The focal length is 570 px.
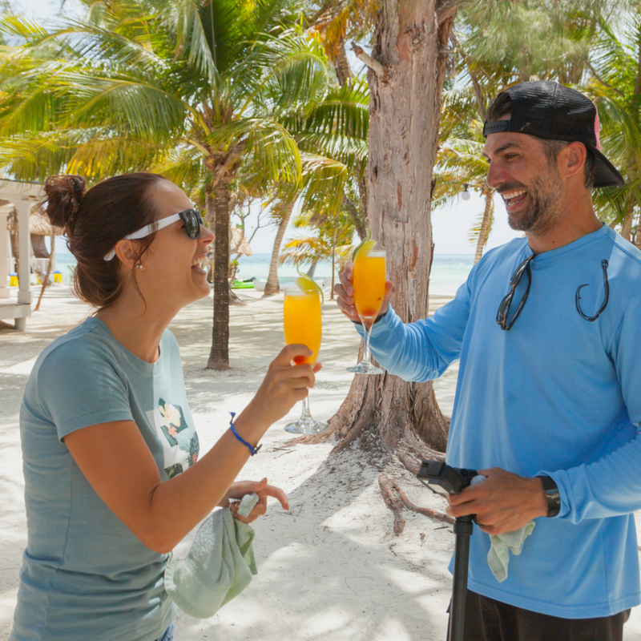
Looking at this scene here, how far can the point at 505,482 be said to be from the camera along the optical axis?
123 centimetres

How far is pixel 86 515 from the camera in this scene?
1.23 meters

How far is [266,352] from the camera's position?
417 inches

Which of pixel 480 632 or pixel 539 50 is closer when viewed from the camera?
pixel 480 632

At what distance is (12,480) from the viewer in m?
4.42

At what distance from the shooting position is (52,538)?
4.05 feet

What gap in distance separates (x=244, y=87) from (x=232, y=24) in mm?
850

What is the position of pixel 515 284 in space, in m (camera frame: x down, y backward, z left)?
(-0.10, -1.55, -0.53)

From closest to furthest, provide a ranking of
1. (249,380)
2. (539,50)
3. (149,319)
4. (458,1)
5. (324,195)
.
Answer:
(149,319) < (458,1) < (539,50) < (249,380) < (324,195)

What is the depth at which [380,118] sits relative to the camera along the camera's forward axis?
434cm

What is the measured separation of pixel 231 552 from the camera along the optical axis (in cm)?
143

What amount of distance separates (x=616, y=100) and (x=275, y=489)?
11.9 m

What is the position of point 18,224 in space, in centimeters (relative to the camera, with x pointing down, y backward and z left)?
(-207, -1226, 652)

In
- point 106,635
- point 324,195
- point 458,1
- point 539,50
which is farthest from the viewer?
point 324,195

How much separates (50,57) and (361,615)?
8511 mm

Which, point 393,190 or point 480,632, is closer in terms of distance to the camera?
point 480,632

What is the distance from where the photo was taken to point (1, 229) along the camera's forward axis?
1433cm

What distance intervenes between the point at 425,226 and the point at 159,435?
11.2 ft

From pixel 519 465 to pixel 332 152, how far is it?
8.58m

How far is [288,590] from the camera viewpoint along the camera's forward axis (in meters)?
2.96

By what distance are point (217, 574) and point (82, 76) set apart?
7.28 metres

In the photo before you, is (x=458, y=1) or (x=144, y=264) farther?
(x=458, y=1)

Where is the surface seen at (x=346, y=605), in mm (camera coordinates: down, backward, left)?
(1411, -2809, -129)
